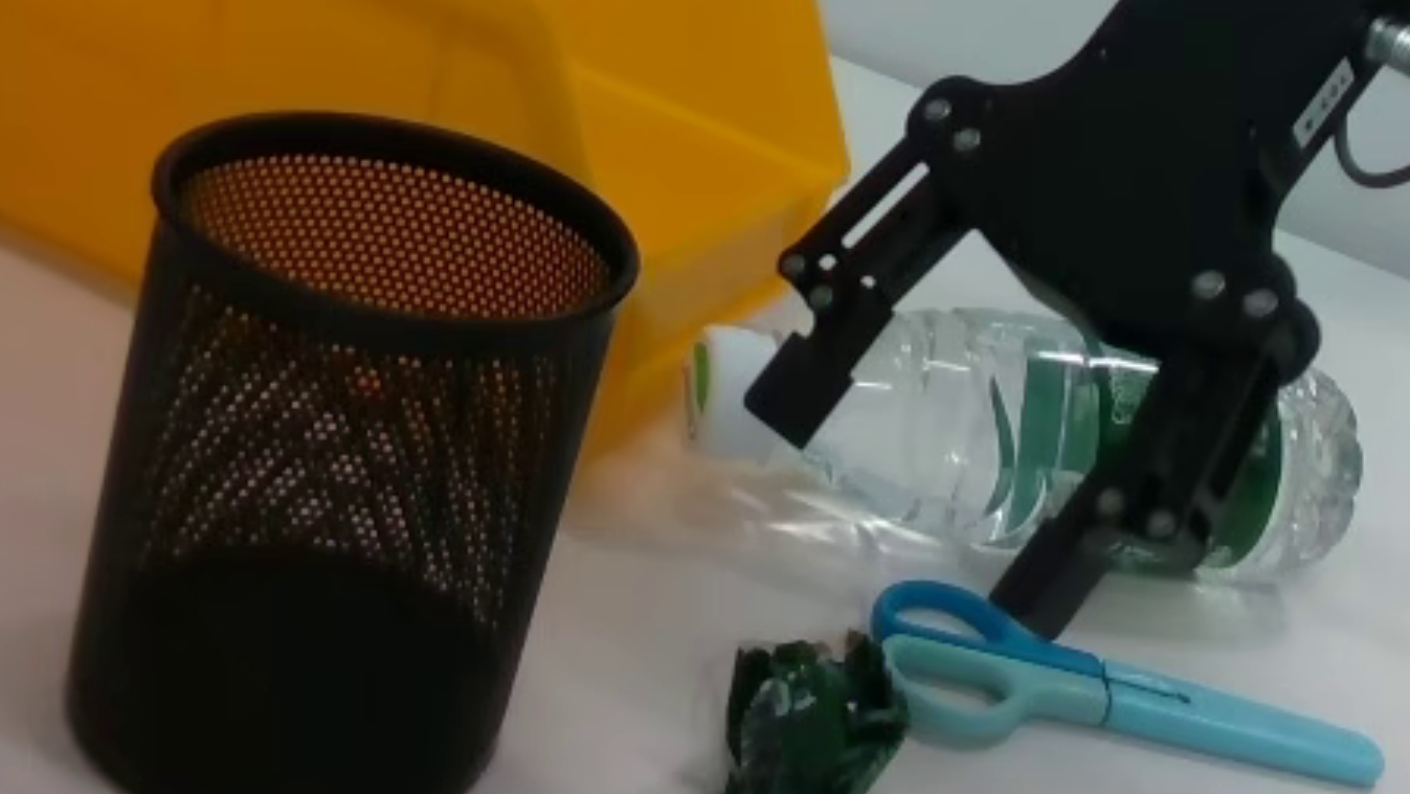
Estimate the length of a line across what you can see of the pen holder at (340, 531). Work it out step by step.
Real size ≈ 7.5 cm
Edge pixels: (112, 444), (558, 521)
Size in the image = √((558 − 112)² + (521 − 444)²) = 453 px
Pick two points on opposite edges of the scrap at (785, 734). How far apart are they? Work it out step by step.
Real size ≈ 3.3 cm
Edge pixels: (728, 722), (893, 759)
Size in the image = √((893 − 728)² + (759 − 722)²) = 169 px
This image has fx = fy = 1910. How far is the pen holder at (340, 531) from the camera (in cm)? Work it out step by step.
Depth = focal length × real size ÷ size in the image = 1910 × 7.5 ÷ 453 = 31.6 cm
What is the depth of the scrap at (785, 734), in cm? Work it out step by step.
Depth = focal length × real size ÷ size in the image = 1910 × 3.3 ÷ 169 = 37.3 cm
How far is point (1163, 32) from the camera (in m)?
0.372
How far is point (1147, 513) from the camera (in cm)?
34.9
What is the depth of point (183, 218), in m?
0.306
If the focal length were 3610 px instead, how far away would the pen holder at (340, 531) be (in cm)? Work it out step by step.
Depth = focal length × real size ÷ size in the image = 3610 × 7.5 ÷ 453 = 59.8 cm
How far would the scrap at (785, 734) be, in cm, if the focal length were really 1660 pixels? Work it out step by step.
Depth = focal length × real size ÷ size in the image = 1660 × 3.3 ÷ 169 = 32.4 cm
